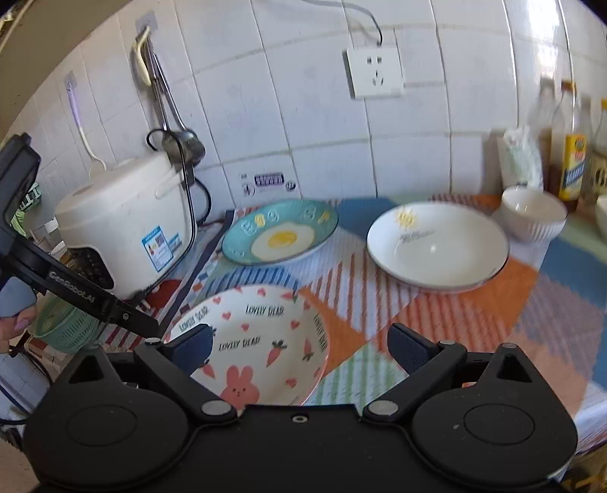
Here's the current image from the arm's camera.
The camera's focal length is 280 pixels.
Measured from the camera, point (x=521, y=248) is 313 millimetres away.
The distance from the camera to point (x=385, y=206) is 483 millimetres.
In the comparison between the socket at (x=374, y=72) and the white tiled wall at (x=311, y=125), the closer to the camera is the socket.
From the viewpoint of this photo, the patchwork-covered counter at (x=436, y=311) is 276 millimetres away.
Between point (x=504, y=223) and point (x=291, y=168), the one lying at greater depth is point (x=291, y=168).
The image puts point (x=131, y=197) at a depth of 368 millimetres.
